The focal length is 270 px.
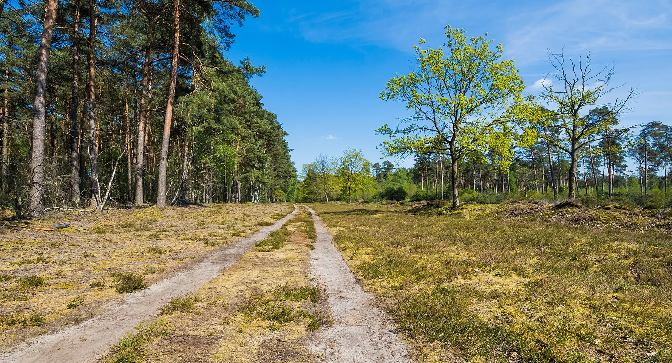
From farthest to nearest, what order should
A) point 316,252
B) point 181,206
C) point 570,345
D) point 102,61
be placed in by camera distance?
point 181,206 → point 102,61 → point 316,252 → point 570,345

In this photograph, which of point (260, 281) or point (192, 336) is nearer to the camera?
point (192, 336)

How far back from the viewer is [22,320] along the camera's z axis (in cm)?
350

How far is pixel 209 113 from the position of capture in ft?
85.4

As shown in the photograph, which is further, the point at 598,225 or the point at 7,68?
the point at 7,68

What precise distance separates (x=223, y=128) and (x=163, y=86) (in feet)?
21.1

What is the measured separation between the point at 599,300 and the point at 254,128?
130 ft

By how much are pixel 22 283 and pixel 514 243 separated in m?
13.5

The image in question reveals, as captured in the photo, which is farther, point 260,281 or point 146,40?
point 146,40

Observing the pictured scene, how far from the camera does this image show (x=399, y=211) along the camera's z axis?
28.1 m

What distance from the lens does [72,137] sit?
48.2 feet

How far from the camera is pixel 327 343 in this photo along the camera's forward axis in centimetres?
347

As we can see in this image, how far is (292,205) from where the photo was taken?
49.6m

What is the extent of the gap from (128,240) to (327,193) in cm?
6486

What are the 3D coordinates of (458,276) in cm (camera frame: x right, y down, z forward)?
(279, 222, 628)

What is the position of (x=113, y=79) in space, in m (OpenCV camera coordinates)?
(-15.45, -7.05, 17.62)

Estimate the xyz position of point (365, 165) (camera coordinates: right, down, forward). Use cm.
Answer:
(611, -338, 5815)

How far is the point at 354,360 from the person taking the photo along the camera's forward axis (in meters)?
3.10

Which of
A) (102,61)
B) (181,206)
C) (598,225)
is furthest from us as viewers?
(181,206)

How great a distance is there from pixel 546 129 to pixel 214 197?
51.6 metres

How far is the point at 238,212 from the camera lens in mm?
23391

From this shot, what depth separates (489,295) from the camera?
5036 mm

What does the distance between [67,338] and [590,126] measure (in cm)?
3035
